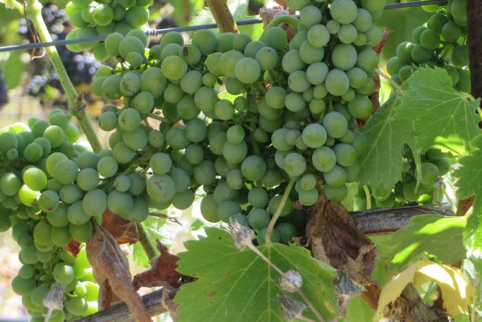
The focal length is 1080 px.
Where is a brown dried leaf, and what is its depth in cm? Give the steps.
Position in the image: (340, 241)
Edge pixels: (312, 207), (375, 284)
Span in the image = sqrt((375 - 312)^2 + (284 - 207)^2) = 99 px
Physical span: about 5.6 cm
Distance = focal length * physical span / span in the image = 1080 * 5.6 / 99 = 61.1 cm
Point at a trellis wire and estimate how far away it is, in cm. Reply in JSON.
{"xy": [241, 24], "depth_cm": 74.8}
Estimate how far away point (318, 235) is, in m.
0.60
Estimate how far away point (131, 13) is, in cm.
72.9
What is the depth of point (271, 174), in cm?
60.4
